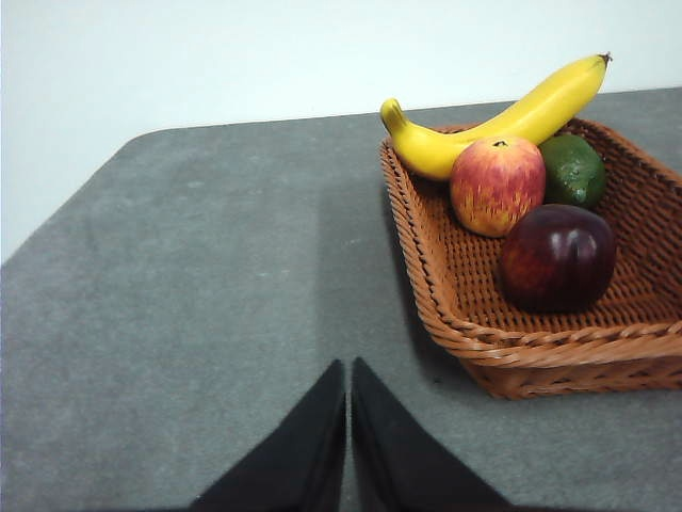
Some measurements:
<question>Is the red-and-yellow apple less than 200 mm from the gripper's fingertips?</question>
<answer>No.</answer>
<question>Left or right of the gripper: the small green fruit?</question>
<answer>For the small green fruit, it's right.</answer>
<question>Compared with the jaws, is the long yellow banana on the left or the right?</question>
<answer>Right, no doubt.</answer>
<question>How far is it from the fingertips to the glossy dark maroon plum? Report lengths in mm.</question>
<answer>Around 180 mm, I'd say.</answer>
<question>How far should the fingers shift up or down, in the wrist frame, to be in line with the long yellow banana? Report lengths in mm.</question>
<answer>Jog 39 mm up.</answer>
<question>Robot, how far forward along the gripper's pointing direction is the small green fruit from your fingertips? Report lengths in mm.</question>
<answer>Roughly 255 mm ahead of the tips.</answer>
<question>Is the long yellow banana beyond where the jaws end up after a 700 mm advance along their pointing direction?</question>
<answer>No.</answer>
